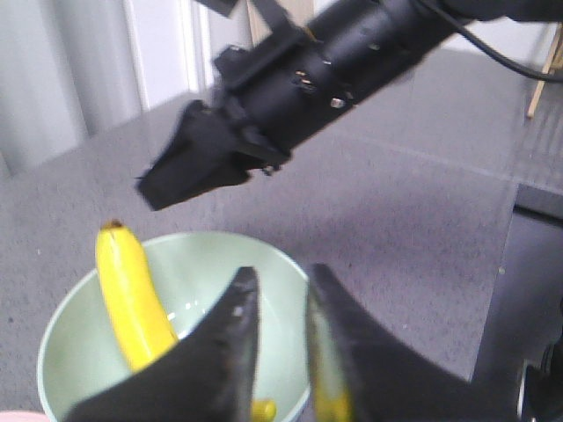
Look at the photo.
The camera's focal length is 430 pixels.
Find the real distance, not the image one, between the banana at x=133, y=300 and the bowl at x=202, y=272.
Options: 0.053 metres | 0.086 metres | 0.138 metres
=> 0.086 metres
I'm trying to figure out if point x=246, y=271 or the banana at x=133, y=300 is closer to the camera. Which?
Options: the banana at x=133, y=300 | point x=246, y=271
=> point x=246, y=271
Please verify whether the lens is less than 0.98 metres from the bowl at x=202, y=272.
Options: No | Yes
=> Yes
